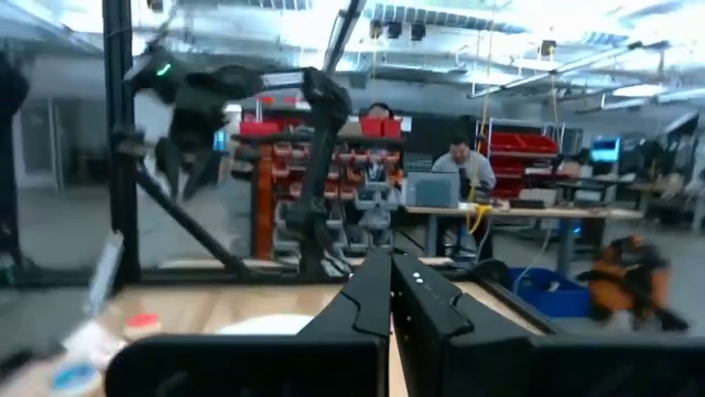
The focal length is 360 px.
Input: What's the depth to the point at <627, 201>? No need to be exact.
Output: 4.5 meters
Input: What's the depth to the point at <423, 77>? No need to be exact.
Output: 4.6 meters
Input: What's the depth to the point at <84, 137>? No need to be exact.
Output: 4.3 meters
